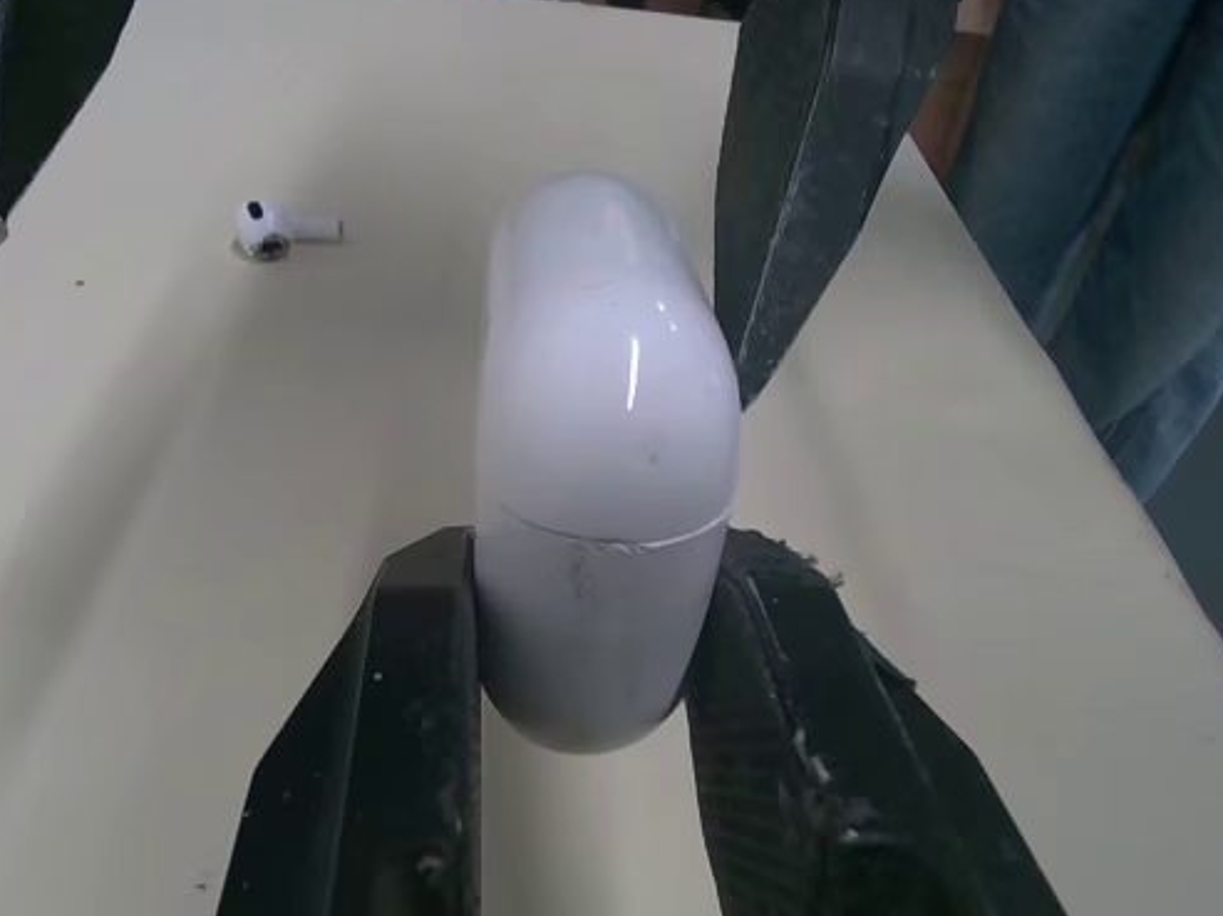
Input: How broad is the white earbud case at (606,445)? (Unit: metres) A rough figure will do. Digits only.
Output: 0.02
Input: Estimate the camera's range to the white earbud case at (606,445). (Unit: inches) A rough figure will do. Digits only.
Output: 3
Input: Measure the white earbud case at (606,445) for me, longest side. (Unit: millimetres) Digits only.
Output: 50
